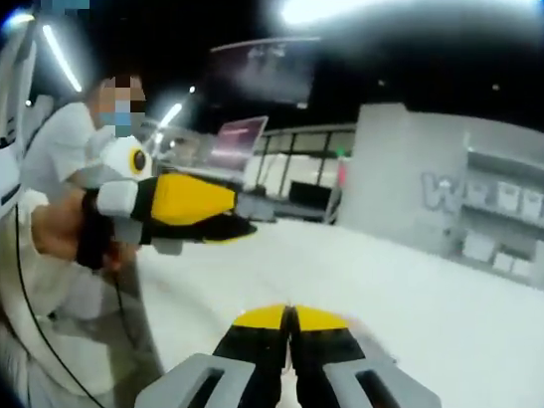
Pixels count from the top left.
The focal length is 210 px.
What is the depth value of the surface at (338, 207)?
A: 3.03 meters
B: 1.85 meters
-> A
How far is the surface at (404, 220) from where the picture was taken?
A: 1.25 meters
B: 2.37 meters
-> B
Would you say the surface at (157, 209) sits under 0.06 meters away from the camera?
A: No
B: Yes
-> A
the surface at (376, 178) or the surface at (306, 286) nearer to camera
A: the surface at (376, 178)
B: the surface at (306, 286)
-> B
What's the range from the camera to the surface at (257, 287)?
A: 0.24 meters
B: 0.12 meters
C: 0.06 meters
D: 0.03 meters
-> A
What distance is there between the surface at (265, 157) and the surface at (306, 286)?
A: 5.42 meters
B: 2.98 meters
-> A
Compute the depth of the surface at (265, 157) in camera coordinates.
A: 5.52 meters
B: 11.03 meters
-> A
What distance separates the surface at (157, 209) from the surface at (404, 220)?
A: 6.35 meters
B: 2.89 meters
-> B
